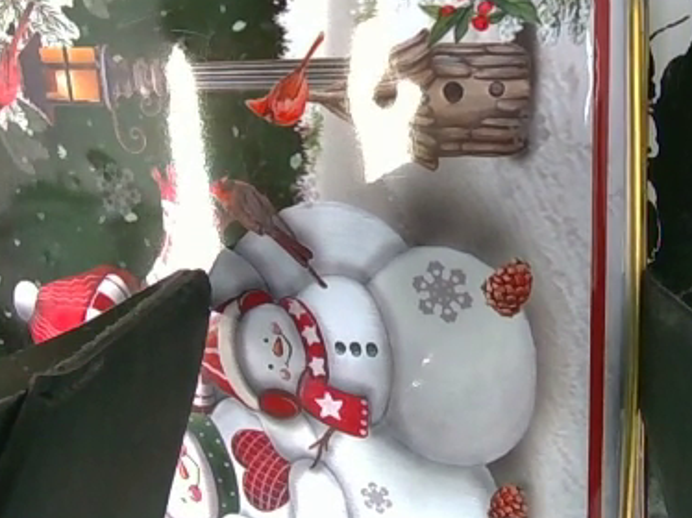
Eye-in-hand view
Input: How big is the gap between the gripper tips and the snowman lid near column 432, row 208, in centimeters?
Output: It's 2.7 cm.
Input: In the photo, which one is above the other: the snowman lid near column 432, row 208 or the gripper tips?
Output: The snowman lid near column 432, row 208 appears above the gripper tips in the photo.
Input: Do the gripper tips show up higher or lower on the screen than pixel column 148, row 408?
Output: In the shot, the gripper tips appear higher than pixel column 148, row 408.
